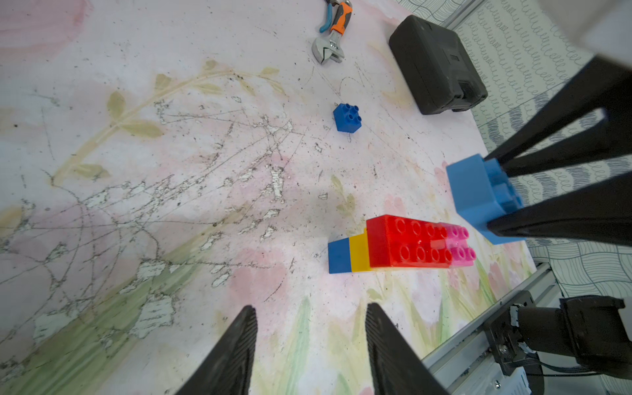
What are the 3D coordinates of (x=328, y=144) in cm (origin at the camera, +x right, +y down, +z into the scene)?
(2.3, -6.2, 30.6)

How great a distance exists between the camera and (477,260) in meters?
0.409

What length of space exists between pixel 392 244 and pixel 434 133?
423 millimetres

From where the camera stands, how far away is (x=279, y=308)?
207mm

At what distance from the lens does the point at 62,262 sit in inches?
5.76

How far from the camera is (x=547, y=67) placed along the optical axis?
0.564 metres

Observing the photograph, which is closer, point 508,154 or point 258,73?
point 508,154

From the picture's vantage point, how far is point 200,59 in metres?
0.245

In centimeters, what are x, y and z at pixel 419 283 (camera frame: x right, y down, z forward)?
(15.2, 12.1, 31.2)

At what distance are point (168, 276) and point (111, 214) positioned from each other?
61 mm

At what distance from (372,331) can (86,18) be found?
0.321m

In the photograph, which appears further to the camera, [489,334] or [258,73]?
[489,334]

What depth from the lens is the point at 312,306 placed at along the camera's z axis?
0.223m

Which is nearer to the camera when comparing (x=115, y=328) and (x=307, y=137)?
(x=115, y=328)

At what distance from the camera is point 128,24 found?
0.216m

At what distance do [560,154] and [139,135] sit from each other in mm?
303

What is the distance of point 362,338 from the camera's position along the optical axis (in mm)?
241

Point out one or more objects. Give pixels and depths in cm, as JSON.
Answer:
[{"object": "red toy block", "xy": [407, 243], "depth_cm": 14.9}]
